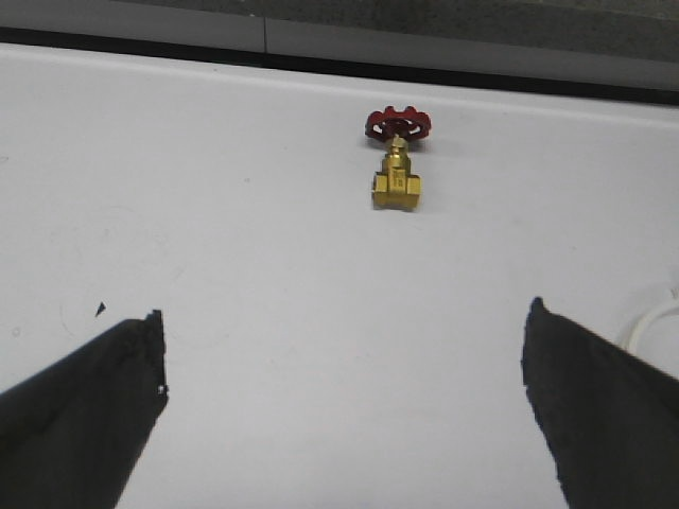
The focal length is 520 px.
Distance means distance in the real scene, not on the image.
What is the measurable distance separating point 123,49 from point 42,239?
186mm

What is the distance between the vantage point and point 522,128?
454mm

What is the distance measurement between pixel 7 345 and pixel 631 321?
42.0 centimetres

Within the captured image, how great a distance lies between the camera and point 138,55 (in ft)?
1.497

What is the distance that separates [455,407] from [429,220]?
13.9cm

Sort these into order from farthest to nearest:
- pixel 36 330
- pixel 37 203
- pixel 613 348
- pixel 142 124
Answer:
pixel 142 124
pixel 37 203
pixel 36 330
pixel 613 348

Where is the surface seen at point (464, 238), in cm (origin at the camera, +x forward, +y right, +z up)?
(39.7, 9.4, -0.5)

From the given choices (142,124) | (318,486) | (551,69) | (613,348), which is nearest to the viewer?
(613,348)

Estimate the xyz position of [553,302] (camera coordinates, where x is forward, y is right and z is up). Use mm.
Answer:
(377, 153, -52)

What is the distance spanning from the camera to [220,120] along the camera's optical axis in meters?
0.431

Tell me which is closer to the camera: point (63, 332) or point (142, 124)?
point (63, 332)

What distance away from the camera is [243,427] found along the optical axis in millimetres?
320

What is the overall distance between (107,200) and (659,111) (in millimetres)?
478

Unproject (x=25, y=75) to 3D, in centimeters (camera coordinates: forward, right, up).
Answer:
(43.4, -26.0, 12.9)

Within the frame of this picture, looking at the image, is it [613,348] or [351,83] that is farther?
[351,83]

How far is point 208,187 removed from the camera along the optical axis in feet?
1.311

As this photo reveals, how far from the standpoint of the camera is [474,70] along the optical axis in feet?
1.528

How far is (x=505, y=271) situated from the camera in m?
0.386

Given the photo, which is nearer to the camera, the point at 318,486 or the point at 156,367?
the point at 156,367

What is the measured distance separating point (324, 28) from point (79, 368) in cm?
39.5

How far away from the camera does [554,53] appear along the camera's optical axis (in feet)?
1.430

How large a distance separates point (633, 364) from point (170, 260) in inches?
13.12

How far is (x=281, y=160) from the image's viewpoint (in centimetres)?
41.7
